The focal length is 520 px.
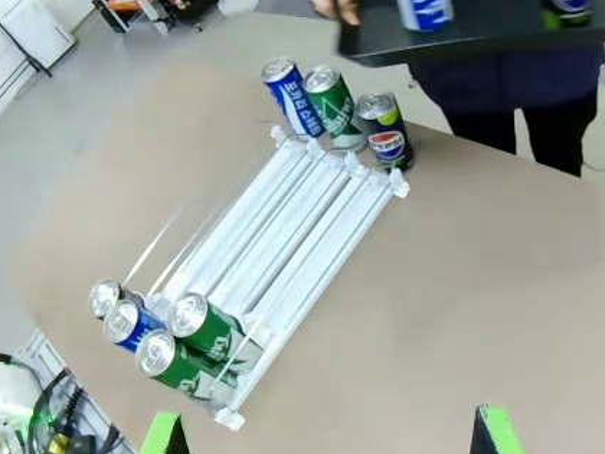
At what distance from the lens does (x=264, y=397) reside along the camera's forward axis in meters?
0.599

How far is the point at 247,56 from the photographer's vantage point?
101.65 inches

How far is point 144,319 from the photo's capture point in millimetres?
573

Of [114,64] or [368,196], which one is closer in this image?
[368,196]

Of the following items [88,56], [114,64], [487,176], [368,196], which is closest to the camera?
[487,176]

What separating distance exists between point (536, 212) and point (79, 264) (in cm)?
74.3

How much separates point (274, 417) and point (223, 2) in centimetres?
280.2

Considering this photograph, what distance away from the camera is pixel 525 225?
57.9 centimetres

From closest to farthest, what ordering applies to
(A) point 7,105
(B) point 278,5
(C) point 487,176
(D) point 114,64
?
(C) point 487,176
(B) point 278,5
(D) point 114,64
(A) point 7,105

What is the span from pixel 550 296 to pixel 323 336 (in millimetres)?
268

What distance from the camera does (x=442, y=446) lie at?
48.8 centimetres

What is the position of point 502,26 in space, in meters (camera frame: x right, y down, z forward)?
(0.205, -0.212, 0.491)

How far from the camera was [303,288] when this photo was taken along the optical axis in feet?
2.129

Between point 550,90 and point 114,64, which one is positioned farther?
point 114,64

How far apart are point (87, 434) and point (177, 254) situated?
405 mm

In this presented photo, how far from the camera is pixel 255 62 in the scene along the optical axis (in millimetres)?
2526

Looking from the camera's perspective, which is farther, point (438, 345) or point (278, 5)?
point (278, 5)

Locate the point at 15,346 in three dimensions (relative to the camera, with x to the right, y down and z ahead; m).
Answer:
(-1.419, 0.563, 2.246)

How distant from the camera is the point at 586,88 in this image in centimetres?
76.2

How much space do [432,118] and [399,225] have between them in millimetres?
1395

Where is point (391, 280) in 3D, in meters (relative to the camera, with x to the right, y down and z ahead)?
(0.105, 0.063, 0.613)

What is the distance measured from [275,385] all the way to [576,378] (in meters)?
0.343

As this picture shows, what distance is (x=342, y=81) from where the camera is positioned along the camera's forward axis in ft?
2.185
